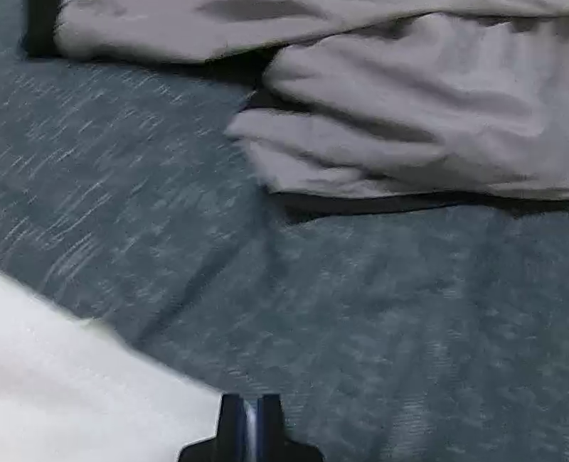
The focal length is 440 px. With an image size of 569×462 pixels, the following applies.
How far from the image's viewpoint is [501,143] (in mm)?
201

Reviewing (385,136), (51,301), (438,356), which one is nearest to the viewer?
(51,301)

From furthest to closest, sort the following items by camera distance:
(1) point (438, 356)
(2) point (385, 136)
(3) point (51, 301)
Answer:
1. (2) point (385, 136)
2. (1) point (438, 356)
3. (3) point (51, 301)

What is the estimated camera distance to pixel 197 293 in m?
0.146

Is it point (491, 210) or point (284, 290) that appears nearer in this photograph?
point (284, 290)

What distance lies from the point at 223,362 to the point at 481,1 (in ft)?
0.868

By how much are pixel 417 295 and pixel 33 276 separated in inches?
5.67

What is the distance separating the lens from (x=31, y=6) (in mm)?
231

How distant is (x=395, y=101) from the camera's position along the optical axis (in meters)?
0.196

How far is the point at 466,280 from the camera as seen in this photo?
17.9 centimetres

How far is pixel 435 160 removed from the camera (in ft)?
0.634

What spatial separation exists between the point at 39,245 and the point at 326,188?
0.119 meters

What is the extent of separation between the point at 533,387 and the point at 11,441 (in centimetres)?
19.2

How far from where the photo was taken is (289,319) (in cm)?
14.7

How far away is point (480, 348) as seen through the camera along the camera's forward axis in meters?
0.159

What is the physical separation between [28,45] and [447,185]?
0.258 metres

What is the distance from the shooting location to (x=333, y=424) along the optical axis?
126 mm

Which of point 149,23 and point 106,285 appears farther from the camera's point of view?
point 149,23

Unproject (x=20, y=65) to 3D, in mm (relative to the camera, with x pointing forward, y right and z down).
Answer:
(224, -159, -110)

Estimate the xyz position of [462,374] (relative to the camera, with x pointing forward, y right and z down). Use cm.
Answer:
(15.0, 6.8, 5.2)

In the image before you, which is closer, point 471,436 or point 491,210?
point 471,436

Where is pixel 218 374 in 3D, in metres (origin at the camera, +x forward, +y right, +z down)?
(0.128, -0.020, 0.044)

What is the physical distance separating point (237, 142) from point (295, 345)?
0.100 metres
